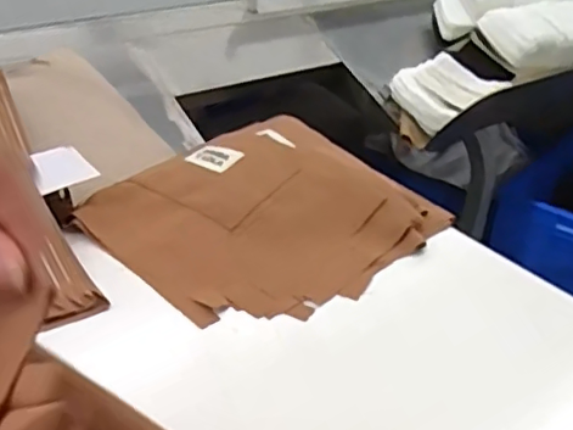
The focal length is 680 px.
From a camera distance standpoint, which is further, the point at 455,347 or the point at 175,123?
the point at 175,123

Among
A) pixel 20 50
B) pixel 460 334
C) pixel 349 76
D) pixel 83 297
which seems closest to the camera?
pixel 83 297

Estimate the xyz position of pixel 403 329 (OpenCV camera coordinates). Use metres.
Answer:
(0.103, 0.101, 0.605)

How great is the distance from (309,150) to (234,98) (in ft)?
1.245

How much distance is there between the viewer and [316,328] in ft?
1.907

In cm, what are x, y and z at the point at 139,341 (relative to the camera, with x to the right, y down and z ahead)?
(-12.0, 10.3, 55.0)

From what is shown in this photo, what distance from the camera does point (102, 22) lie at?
3.447 feet

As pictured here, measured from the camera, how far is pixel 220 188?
2.282 feet

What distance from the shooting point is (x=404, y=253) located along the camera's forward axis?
2.172ft

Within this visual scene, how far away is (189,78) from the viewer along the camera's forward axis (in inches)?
41.50

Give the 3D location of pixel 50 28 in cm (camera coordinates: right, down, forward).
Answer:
(-34.4, -27.1, 98.6)

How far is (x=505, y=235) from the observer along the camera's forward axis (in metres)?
1.348

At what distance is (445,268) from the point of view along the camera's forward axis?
0.658 metres

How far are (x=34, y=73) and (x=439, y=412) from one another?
69.1cm

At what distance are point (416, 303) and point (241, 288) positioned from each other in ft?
0.530

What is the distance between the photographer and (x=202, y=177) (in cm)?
70.7

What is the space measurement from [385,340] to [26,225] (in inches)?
16.93

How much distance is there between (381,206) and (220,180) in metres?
0.166

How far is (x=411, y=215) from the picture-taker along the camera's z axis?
693 mm

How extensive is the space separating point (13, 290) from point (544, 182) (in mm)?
1499

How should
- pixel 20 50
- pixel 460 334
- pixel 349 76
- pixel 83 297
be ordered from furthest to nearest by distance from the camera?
pixel 349 76
pixel 20 50
pixel 460 334
pixel 83 297

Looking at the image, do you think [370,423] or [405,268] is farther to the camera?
[405,268]

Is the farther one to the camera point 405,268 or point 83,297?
point 405,268
